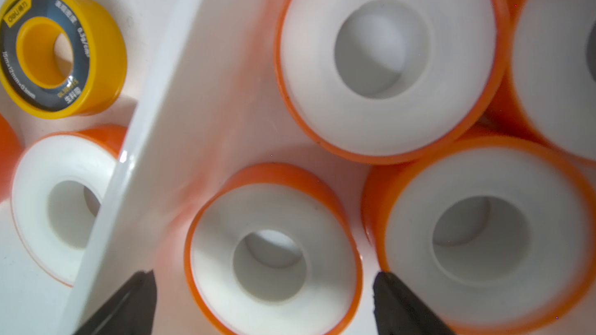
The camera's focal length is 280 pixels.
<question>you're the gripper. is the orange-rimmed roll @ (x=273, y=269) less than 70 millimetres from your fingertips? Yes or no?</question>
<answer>yes</answer>
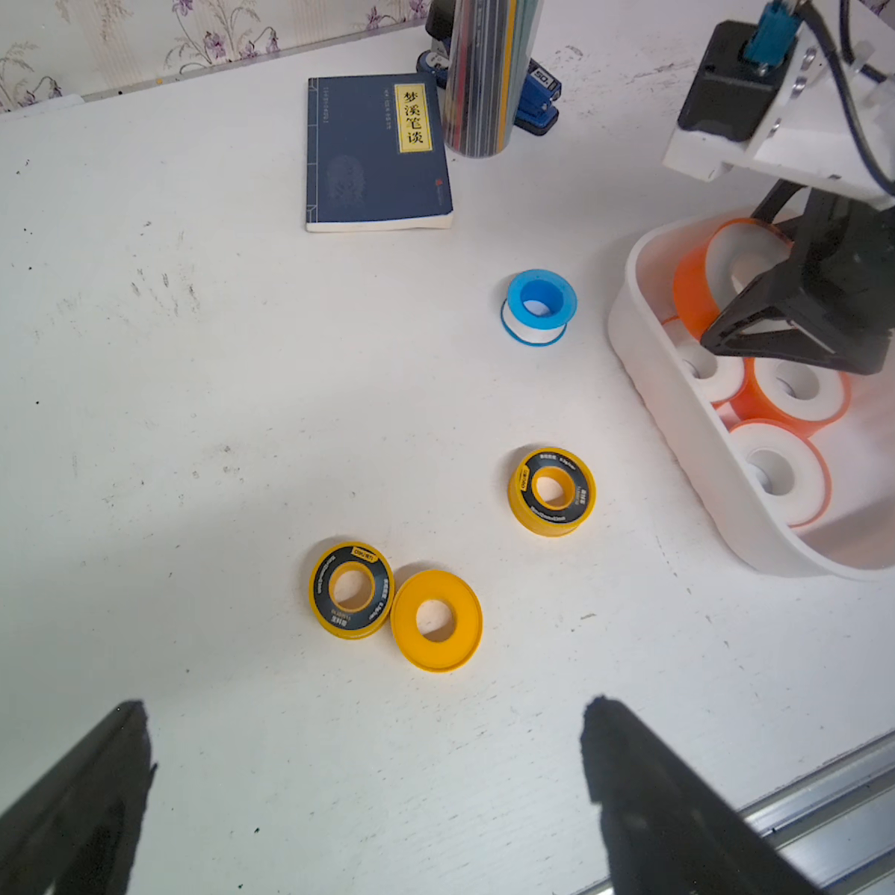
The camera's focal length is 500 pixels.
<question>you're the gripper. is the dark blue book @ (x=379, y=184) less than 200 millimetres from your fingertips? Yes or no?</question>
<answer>no</answer>
